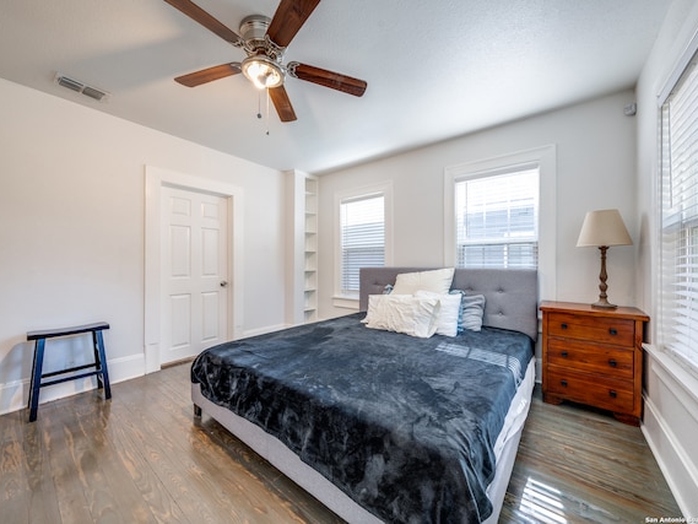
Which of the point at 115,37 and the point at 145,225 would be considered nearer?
the point at 115,37

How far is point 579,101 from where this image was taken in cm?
235

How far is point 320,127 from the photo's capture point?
2.87m

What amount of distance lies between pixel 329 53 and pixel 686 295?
2474 mm

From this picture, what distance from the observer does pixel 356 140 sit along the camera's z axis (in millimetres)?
3181

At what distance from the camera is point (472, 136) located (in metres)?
2.97

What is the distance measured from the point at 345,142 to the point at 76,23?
2.18 metres

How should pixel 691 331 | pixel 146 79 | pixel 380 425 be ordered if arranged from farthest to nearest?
pixel 146 79 → pixel 691 331 → pixel 380 425

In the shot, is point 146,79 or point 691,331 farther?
point 146,79

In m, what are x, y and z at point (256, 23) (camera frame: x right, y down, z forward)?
(-0.51, -1.34, 1.62)

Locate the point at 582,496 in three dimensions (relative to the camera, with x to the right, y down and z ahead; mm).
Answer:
(1131, 1134, 1335)

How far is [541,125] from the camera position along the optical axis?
8.44ft

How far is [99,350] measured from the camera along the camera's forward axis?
2498 mm

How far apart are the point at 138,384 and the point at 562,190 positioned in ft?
14.0

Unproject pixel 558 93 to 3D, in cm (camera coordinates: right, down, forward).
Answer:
(172, -137, 226)

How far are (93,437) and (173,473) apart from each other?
79cm

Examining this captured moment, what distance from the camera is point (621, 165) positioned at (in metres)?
2.22

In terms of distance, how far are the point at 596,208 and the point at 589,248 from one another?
343mm

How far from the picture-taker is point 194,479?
1.51 metres

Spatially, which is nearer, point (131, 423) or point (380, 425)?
point (380, 425)

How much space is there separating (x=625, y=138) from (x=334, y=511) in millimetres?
3229

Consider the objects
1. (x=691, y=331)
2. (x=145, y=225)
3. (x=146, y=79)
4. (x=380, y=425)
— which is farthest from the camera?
(x=145, y=225)

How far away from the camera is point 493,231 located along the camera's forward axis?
2.87 meters
